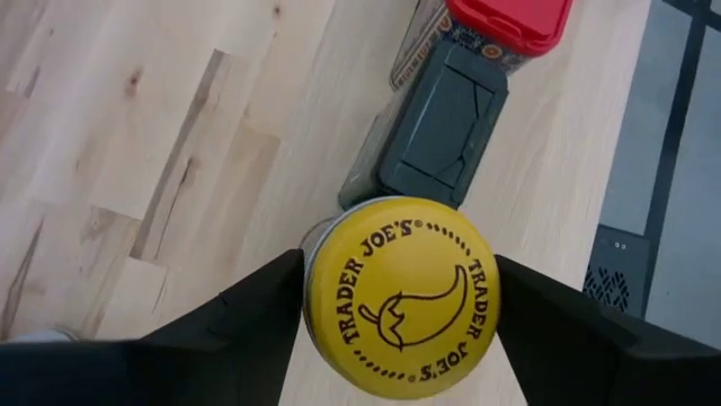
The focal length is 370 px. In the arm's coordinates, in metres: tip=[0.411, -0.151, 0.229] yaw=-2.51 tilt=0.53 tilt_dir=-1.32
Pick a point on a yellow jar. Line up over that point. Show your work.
Yellow jar: pixel (401, 296)
Going straight down, the gripper lands at: (398, 268)
Offset right in the picture ≈ -0.006 m
Offset up in the picture ≈ -0.006 m
Picture right, in the arm's axes = (cos(yaw), sin(yaw)) = (cos(-2.51), sin(-2.51)) = (-0.807, -0.590)
Picture up, in the arm's axes = (-sin(yaw), cos(yaw)) = (0.590, -0.807)
Move = offset right × picture right + offset up × picture up = -0.006 × (-0.807, -0.590) + (-0.006) × (0.590, -0.807) = (0.001, 0.008) m
Target = tip + move = (0.411, -0.151) + (0.001, 0.008) = (0.412, -0.143) m
Distance to move = √(0.001² + 0.008²) = 0.008 m
Lined up before the move (within 0.02 m)? 0.008 < 0.02, so yes
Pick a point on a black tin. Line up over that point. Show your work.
Black tin: pixel (443, 118)
Going straight down, the gripper lands at: (398, 268)
Offset right in the picture ≈ 0.018 m
Offset up in the picture ≈ 0.049 m
Picture right, in the arm's axes = (cos(yaw), sin(yaw)) = (cos(-2.51), sin(-2.51)) = (-0.807, -0.590)
Picture up, in the arm's axes = (-sin(yaw), cos(yaw)) = (0.590, -0.807)
Move = offset right × picture right + offset up × picture up = 0.018 × (-0.807, -0.590) + 0.049 × (0.590, -0.807) = (0.014, -0.050) m
Target = tip + move = (0.411, -0.151) + (0.014, -0.050) = (0.425, -0.201) m
Distance to move = √(0.014² + (-0.050)²) = 0.052 m
Lined up before the move (within 0.02 m)? 0.052 ≥ 0.02, so no
